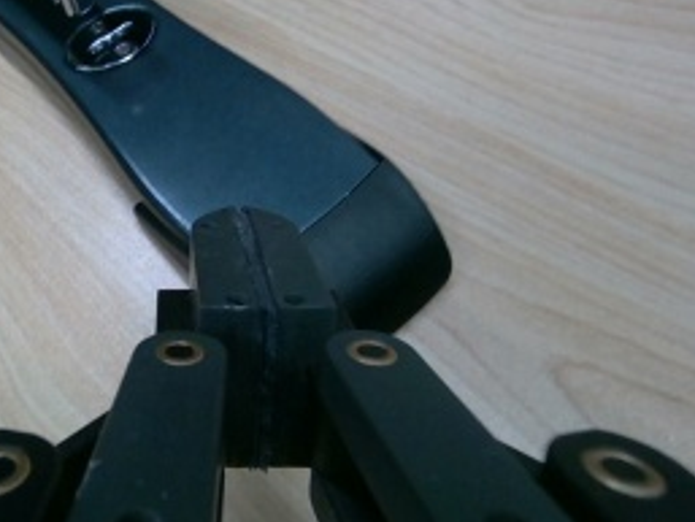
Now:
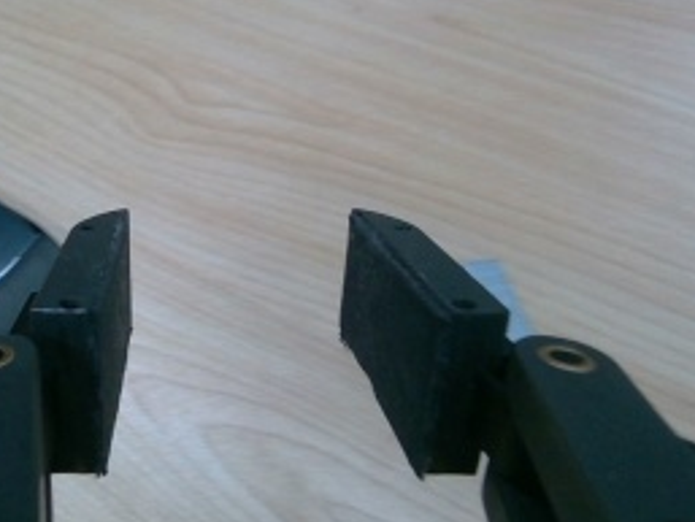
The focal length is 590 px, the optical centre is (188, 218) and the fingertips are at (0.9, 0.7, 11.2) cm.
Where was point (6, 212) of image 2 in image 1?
[328, 122]
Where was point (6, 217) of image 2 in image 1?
[328, 129]
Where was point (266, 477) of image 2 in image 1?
out of view
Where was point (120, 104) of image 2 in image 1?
out of view
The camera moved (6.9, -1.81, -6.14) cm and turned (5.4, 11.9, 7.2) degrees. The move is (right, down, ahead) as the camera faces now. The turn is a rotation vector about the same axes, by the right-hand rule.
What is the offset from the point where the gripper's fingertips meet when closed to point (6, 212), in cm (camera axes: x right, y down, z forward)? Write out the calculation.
In image 1: (328, 122)
Lens distortion: small
Without the rotation = (328, 122) rotated by (-5.4, -11.9, -7.2) degrees = (193, 172)
Parallax in x = 193 - 6 = 187 px
Pixels from centre = 193 - 188 = 5 px
Depth = (focal length * move right - pixels from centre * move ahead) / parallax = (590 * 6.9 - 5 * (-6.14)) / 187 = (4071 - (-30.7)) / 187 = 4101.7 / 187 = 21.9 cm
Right of the camera = (x - centre x) * depth / focal length = (6 - 188) * 21.9 / 590 = -6.8 cm
Down from the camera = (y - centre y) * depth / focal length = (212 - 218) * 21.9 / 590 = -0.2 cm
From the fingertips = (right, down, depth) - fingertips = (-6.8, -0.2, 21.9) - (0.9, 0.7, 11.2) = (-7.7, -0.9, 10.7) cm
Is that point where the fingertips would close? no
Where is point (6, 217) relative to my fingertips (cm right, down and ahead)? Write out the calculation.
In image 1: (328, 129)
Lens distortion: small
Without the rotation = (328, 129) rotated by (-5.4, -11.9, -7.2) degrees = (194, 178)
Parallax in x = 194 - 6 = 188 px
Pixels from centre = 194 - 188 = 6 px
Depth = (focal length * move right - pixels from centre * move ahead) / parallax = (590 * 6.9 - 6 * (-6.14)) / 188 = (4071 - (-36.84)) / 188 = 4107.84 / 188 = 21.9 cm
Right of the camera = (x - centre x) * depth / focal length = (6 - 188) * 21.9 / 590 = -6.8 cm
Down from the camera = (y - centre y) * depth / focal length = (217 - 218) * 21.9 / 590 = 0.0 cm
From the fingertips = (right, down, depth) - fingertips = (-6.8, 0.0, 21.9) - (0.9, 0.7, 11.2) = (-7.7, -0.7, 10.7) cm
Is that point where the fingertips would close? no
